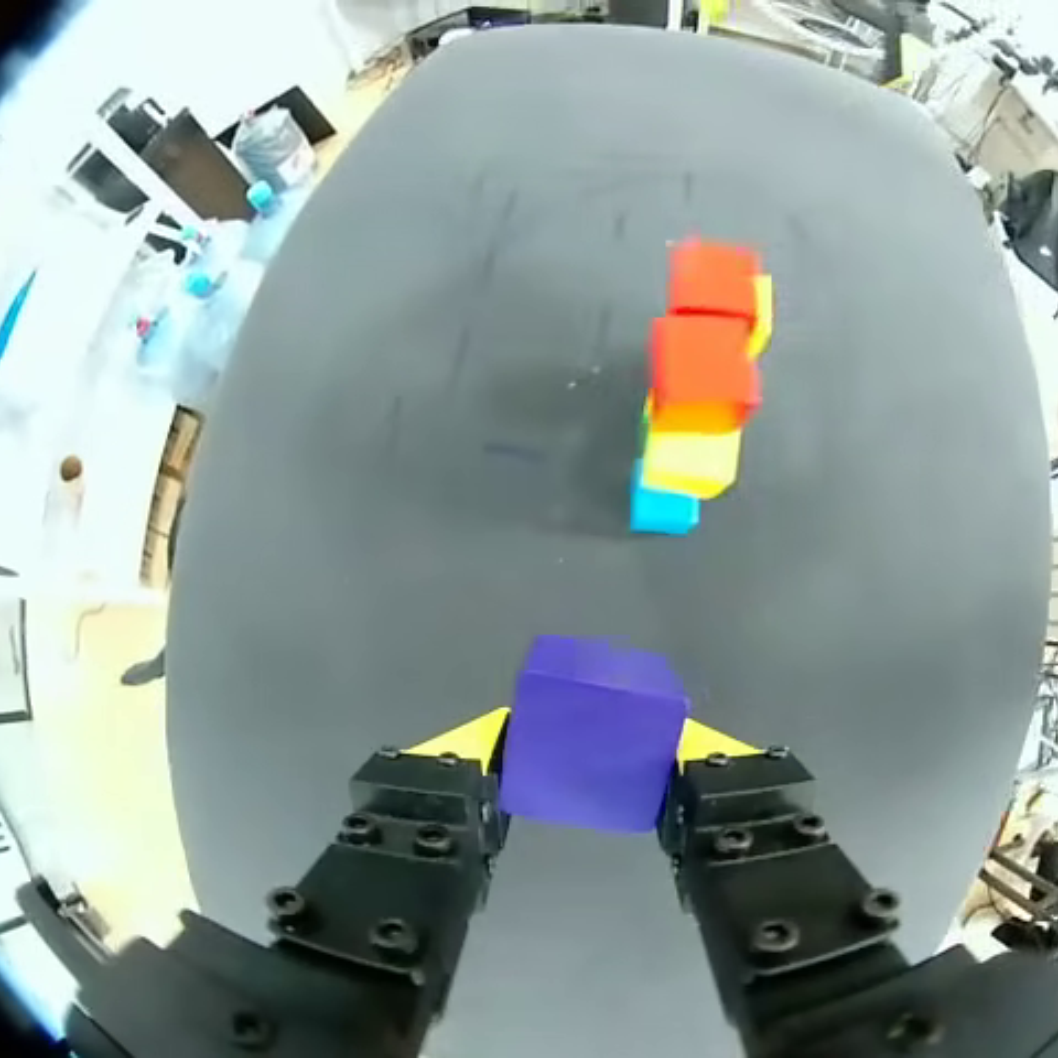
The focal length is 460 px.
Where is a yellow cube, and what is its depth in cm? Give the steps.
Location: (695, 463)
Edge pixels: (644, 463), (737, 465)
Size in pixels = √((737 − 644)² + (465 − 463)²) = 93 px
Actual size ≈ 3.3 cm
Depth = focal length × actual size ÷ size in pixels = 460 × 3.3 ÷ 93 = 16.3 cm
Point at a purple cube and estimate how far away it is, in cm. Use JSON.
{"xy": [596, 706], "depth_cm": 7.5}
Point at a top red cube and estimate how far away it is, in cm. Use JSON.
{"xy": [708, 274], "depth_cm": 13.3}
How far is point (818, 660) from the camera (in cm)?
23.1
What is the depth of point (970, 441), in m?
0.238
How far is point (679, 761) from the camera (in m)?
0.076
